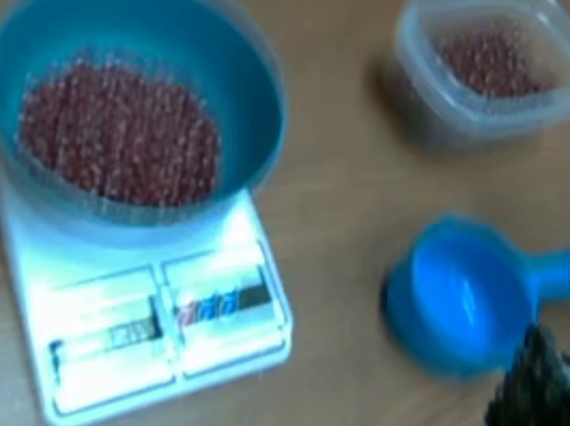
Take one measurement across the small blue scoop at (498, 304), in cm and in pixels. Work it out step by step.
Actual span ≈ 8.3 cm
Edge pixels: (486, 370), (510, 245)
Apparent span = √((510 - 486)² + (370 - 245)²) = 127 px
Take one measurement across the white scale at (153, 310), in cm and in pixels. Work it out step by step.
Actual span ≈ 15.4 cm
Edge pixels: (15, 287), (260, 229)
Apparent span = √((260 - 15)² + (287 - 229)²) = 252 px
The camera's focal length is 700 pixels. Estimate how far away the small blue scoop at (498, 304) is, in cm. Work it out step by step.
Depth = focal length × actual span / apparent span = 700 × 8.3 / 127 = 45.7 cm
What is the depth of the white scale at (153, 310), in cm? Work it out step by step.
Depth = focal length × actual span / apparent span = 700 × 15.4 / 252 = 42.8 cm
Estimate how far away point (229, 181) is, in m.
0.411
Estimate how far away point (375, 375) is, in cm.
43.6
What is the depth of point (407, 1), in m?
0.645
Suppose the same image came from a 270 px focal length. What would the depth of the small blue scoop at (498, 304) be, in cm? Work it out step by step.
Depth = focal length × actual span / apparent span = 270 × 8.3 / 127 = 17.6 cm
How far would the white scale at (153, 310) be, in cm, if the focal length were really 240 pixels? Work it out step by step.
Depth = focal length × actual span / apparent span = 240 × 15.4 / 252 = 14.7 cm
